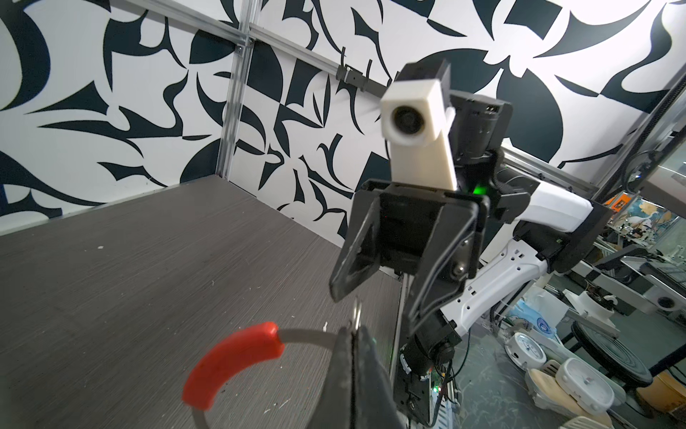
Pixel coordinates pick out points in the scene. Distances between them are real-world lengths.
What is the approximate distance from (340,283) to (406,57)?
644mm

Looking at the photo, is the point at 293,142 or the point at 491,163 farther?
the point at 293,142

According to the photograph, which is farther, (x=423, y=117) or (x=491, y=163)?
(x=491, y=163)

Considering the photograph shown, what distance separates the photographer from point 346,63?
26.31 inches

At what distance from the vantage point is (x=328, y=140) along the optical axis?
74.8 cm

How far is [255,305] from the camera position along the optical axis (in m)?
0.485

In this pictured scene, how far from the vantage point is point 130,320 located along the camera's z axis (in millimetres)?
379

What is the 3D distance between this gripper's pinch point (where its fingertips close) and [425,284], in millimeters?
55

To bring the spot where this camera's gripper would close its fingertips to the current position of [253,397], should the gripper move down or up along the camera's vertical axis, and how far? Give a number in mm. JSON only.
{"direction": "down", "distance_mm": 220}

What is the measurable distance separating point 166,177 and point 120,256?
0.301m

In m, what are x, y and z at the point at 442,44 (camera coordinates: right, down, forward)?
(0.224, -0.373, 0.596)

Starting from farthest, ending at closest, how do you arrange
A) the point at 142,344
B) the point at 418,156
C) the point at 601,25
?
the point at 601,25 → the point at 142,344 → the point at 418,156

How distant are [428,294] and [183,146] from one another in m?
0.803

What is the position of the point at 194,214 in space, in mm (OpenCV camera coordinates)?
(-417, 22, 632)

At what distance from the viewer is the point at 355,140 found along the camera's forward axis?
0.724m

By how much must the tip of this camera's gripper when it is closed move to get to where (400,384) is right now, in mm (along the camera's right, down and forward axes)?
(94, 271, 368)

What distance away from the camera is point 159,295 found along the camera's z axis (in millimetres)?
427

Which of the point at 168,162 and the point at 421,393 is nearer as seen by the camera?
the point at 421,393

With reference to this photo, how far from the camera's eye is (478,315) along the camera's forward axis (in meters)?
0.436

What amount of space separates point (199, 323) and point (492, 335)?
2.446 ft

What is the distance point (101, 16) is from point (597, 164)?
3.558 feet

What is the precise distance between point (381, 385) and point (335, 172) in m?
0.722

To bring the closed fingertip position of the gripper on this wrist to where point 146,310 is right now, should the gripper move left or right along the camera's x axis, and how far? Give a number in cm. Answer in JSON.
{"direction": "left", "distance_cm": 34.3}

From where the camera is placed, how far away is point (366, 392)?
0.213ft

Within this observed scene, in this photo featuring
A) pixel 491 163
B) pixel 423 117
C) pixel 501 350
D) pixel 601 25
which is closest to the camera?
pixel 423 117

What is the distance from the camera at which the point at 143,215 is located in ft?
1.843

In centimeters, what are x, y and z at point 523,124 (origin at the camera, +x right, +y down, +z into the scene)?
(42.8, -18.8, 59.8)
